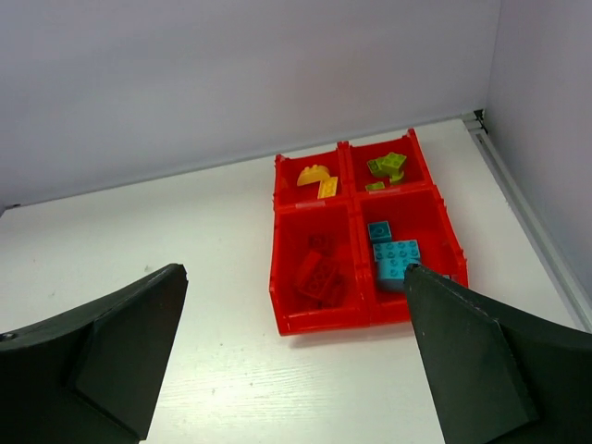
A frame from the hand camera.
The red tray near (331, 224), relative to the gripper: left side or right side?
Right
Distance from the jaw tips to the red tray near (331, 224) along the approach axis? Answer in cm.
28.2 cm
